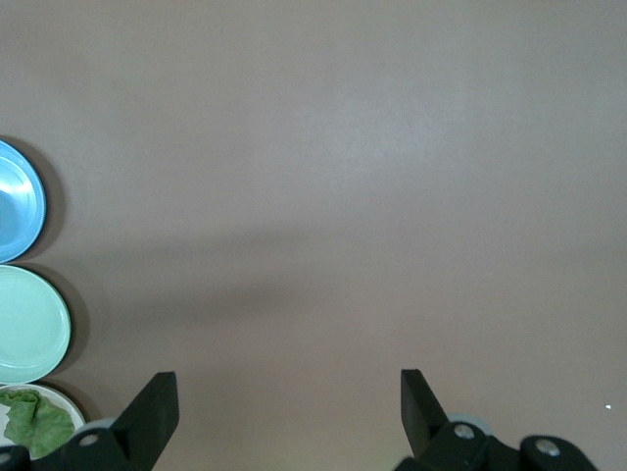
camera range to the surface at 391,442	654 millimeters
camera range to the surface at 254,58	560 millimeters
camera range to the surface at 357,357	631 millimeters
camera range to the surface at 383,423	649 millimeters
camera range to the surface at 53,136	578 millimeters
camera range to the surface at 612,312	618 millimeters
